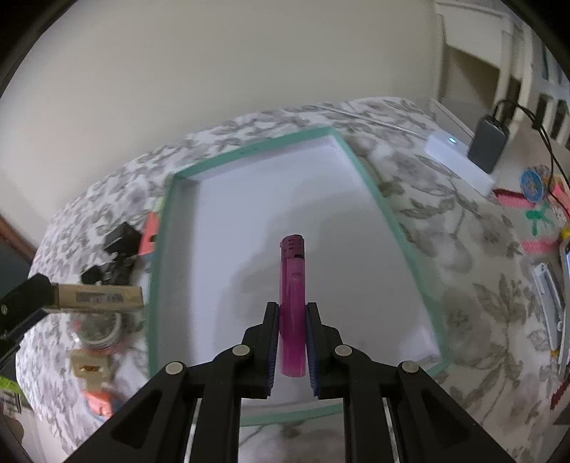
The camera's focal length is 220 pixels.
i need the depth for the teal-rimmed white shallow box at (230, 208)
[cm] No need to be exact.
Around 25 centimeters.
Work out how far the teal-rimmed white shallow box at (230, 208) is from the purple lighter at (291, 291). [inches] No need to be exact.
Around 7 inches.
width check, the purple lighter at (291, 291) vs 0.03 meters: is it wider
No.
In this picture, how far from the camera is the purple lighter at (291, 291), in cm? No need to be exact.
Around 12 centimeters.
